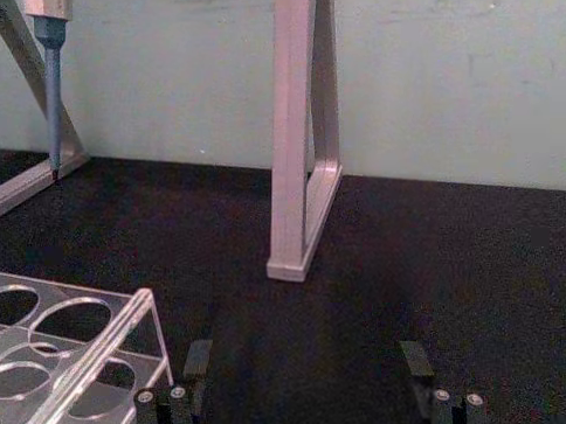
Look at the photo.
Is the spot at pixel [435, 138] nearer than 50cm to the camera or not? yep
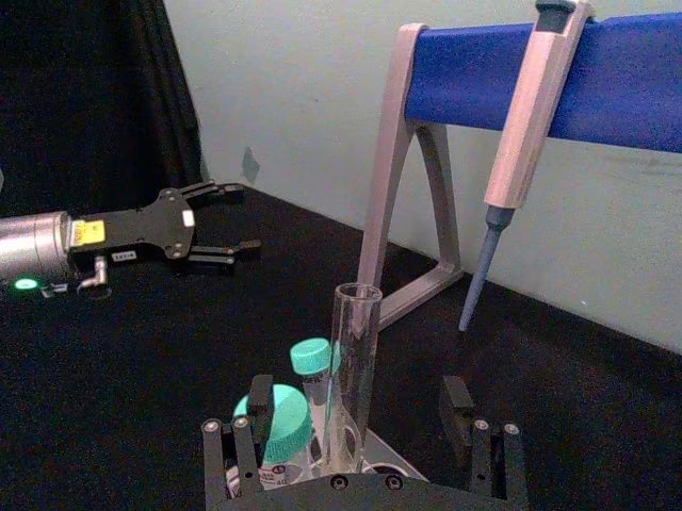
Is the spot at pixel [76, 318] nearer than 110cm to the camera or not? yep
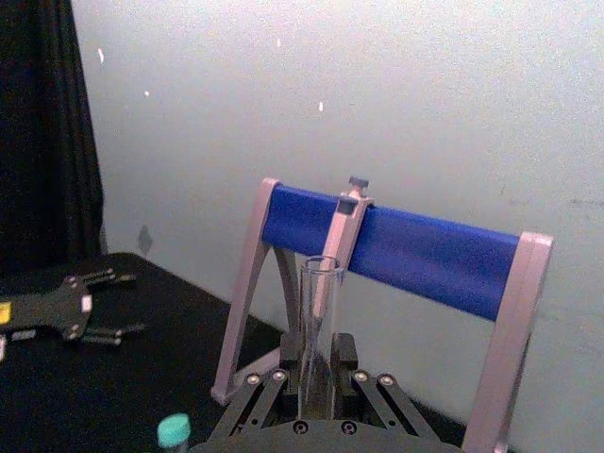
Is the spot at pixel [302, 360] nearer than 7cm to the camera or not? nope
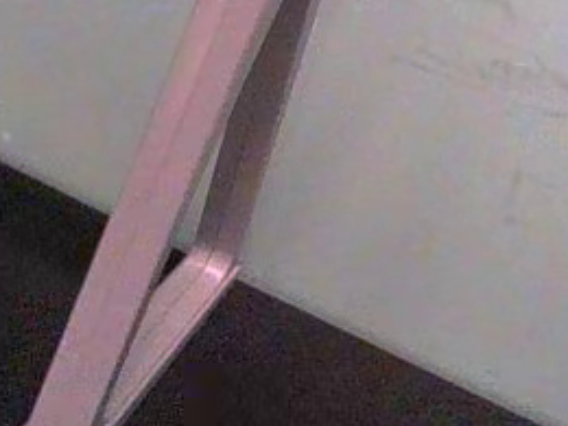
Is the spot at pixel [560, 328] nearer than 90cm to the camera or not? yep
